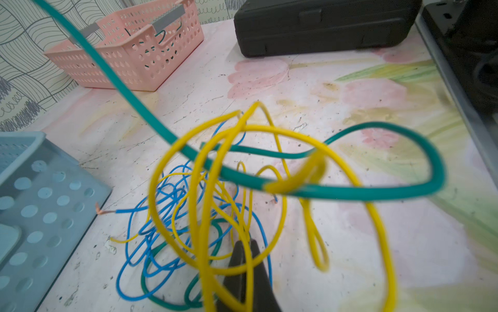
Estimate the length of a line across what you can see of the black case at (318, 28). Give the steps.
Physical size ≈ 22.6 cm
Endpoints: (235, 28), (409, 28)
Size in pixels = 409 - 235 = 174 px
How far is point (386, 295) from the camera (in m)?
0.10
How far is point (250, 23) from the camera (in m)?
0.26
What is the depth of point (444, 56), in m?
0.19
